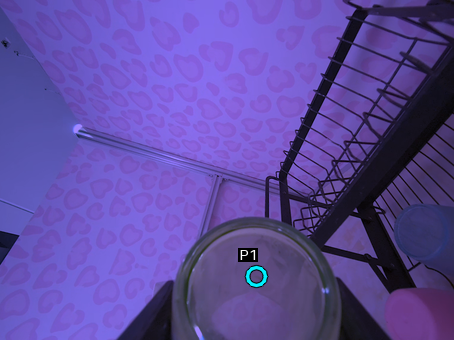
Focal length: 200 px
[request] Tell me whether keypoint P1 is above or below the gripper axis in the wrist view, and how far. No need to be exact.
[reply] Up 2 cm
